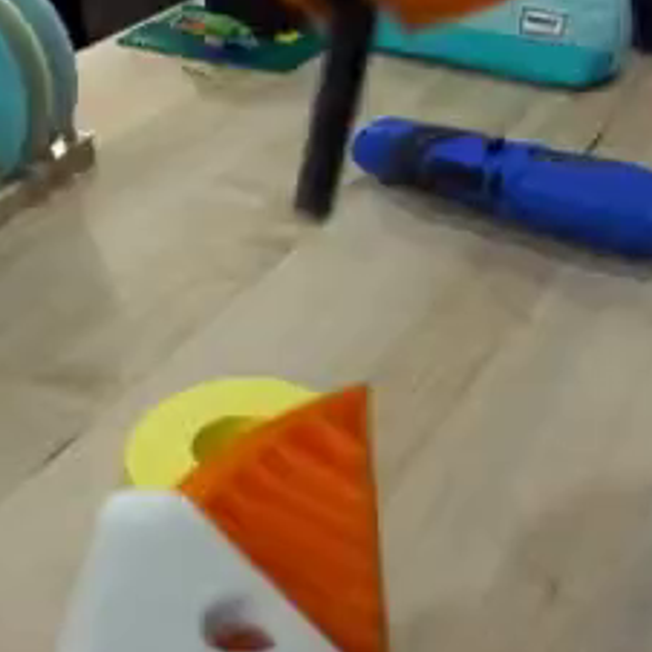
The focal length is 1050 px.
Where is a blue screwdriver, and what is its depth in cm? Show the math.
Pixel: (604, 203)
Opposite edges: (535, 229), (551, 150)
Apparent size = sqrt((551 - 535)^2 + (229 - 150)^2) = 81 px
True size: about 4.4 cm
Depth = focal length * true size / apparent size = 1050 * 4.4 / 81 = 57.0 cm
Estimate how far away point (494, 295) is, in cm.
53.7
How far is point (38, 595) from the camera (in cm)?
37.9
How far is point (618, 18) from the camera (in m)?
0.74
